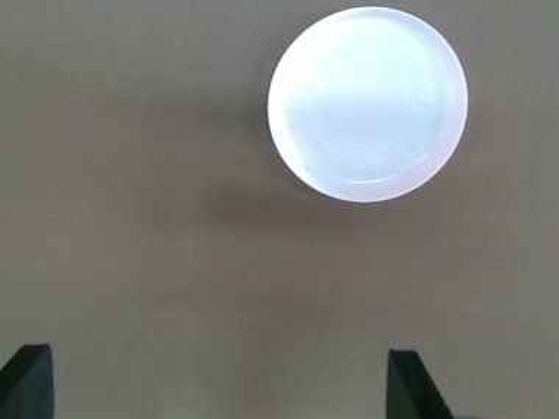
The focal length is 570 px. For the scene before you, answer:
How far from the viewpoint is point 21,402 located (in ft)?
0.436

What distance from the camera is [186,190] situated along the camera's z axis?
578 mm

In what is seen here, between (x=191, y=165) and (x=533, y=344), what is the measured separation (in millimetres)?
412

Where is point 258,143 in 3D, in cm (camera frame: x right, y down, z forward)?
(-2.1, -6.6, 56.1)

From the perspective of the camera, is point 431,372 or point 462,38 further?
point 431,372

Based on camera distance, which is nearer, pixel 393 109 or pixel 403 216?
pixel 393 109

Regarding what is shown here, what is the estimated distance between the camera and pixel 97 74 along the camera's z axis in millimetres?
538

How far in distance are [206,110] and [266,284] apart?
0.639ft

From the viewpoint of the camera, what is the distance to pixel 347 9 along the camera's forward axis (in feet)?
1.691

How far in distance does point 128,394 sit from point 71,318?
0.368 feet

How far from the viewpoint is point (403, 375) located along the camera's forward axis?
13.7 centimetres

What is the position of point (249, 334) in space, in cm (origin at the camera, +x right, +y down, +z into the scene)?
(-3.3, 13.5, 63.4)

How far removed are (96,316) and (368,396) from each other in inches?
12.35

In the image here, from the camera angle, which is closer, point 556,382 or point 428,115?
point 428,115

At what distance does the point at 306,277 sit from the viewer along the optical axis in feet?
2.000

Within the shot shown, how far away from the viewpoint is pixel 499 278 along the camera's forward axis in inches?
23.89

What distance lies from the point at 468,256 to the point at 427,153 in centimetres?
12.4

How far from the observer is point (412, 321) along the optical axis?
62.5 centimetres

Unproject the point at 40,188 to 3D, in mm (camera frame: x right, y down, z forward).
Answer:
(-247, -21, 580)

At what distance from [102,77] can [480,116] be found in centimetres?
36.9

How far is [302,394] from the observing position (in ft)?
2.161

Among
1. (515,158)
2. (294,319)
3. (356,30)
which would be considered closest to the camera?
(356,30)

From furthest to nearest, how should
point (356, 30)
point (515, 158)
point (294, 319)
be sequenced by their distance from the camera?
point (294, 319)
point (515, 158)
point (356, 30)
